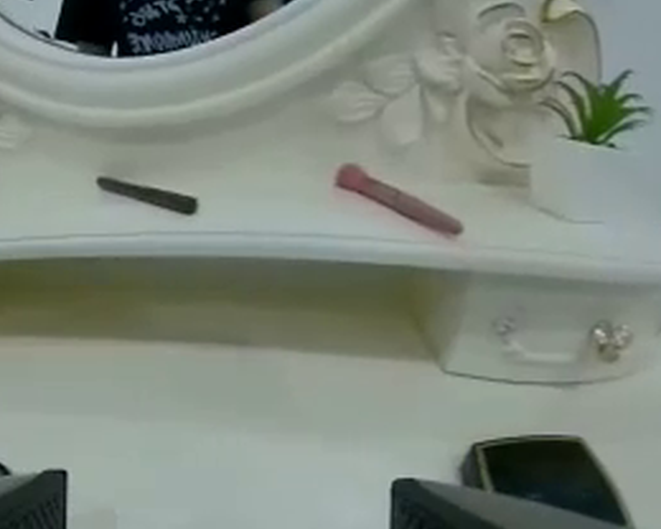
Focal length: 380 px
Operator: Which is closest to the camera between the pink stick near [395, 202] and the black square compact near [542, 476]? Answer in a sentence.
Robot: Looking at the pink stick near [395, 202] and the black square compact near [542, 476], the camera sits closer to the black square compact.
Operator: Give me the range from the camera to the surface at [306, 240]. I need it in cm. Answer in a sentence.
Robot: The distance between the lens and the surface at [306, 240] is 18.4cm.
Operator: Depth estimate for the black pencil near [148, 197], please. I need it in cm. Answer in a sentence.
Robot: From the viewpoint of this photo, the black pencil near [148, 197] is 22.5cm away.
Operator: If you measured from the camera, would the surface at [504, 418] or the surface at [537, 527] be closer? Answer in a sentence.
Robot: Looking at the surface at [504, 418] and the surface at [537, 527], what sits nearer the lens is the surface at [537, 527].
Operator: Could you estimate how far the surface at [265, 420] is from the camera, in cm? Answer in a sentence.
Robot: The depth at the surface at [265, 420] is 19.0cm.
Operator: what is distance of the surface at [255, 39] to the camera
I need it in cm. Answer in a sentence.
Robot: Relative to the camera, the surface at [255, 39] sits at a depth of 23.2cm.
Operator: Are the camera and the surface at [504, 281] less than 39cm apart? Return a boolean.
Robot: true
